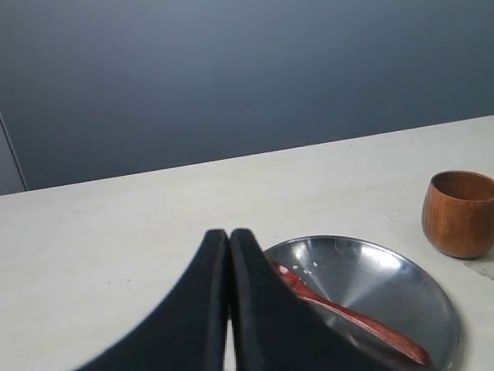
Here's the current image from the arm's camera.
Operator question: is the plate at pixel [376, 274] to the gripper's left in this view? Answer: no
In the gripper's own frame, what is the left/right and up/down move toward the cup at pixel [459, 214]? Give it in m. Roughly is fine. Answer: right 0.24, down 0.14
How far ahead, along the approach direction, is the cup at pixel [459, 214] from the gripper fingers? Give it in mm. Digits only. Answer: 271
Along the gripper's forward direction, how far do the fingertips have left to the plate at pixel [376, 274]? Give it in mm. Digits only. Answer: 261
